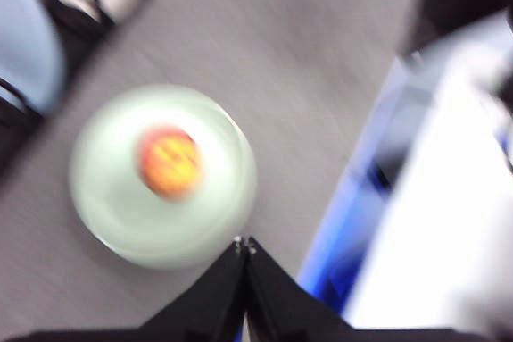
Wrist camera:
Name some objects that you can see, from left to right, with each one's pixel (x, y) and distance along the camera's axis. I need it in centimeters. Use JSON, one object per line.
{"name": "light green plate", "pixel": [108, 195], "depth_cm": 47.5}
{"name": "red and yellow apple", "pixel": [169, 160], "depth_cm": 43.0}

